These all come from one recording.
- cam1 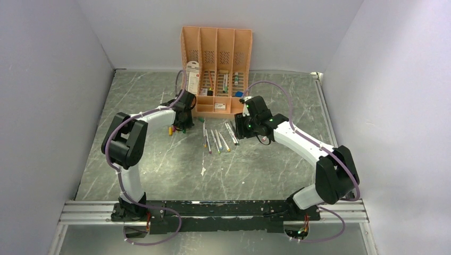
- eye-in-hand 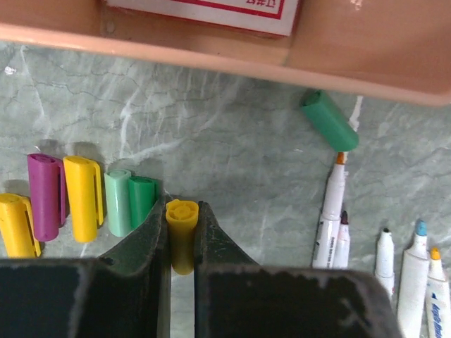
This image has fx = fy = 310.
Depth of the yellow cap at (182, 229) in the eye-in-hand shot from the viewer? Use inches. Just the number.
4.3
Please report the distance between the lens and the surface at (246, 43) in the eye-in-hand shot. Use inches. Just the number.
5.1
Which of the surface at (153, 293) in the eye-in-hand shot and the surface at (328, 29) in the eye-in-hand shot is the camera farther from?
surface at (328, 29) in the eye-in-hand shot
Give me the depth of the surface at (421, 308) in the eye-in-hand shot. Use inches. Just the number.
7.5
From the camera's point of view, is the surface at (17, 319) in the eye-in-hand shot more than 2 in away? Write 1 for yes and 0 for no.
0
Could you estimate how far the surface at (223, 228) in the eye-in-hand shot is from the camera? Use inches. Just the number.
6.4
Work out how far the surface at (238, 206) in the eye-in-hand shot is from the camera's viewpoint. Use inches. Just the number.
6.2
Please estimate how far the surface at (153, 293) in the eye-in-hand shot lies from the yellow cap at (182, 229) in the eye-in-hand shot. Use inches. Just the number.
1.9
